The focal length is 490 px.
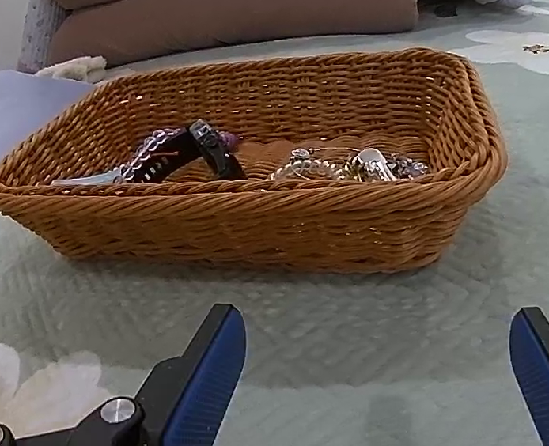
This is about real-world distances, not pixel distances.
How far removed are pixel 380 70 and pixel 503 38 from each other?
1.096 feet

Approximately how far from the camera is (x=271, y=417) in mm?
178

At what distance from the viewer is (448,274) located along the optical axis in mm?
223

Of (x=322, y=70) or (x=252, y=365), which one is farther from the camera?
(x=322, y=70)

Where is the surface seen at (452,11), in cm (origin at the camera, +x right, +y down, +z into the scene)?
(29.0, -35.8, 72.3)

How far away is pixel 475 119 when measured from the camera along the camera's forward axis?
0.207 m

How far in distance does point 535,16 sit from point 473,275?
642mm

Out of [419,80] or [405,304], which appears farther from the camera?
[419,80]

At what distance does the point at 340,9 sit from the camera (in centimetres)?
63.3

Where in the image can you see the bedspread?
[541,295]

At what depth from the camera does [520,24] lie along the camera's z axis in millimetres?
597

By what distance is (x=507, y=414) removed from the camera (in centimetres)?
15.3

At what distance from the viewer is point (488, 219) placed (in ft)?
0.813

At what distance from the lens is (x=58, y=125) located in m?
0.318

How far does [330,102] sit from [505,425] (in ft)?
0.827

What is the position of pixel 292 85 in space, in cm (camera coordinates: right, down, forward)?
(1.1, -9.9, 34.4)

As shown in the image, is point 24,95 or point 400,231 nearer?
point 400,231

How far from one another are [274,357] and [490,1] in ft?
2.277
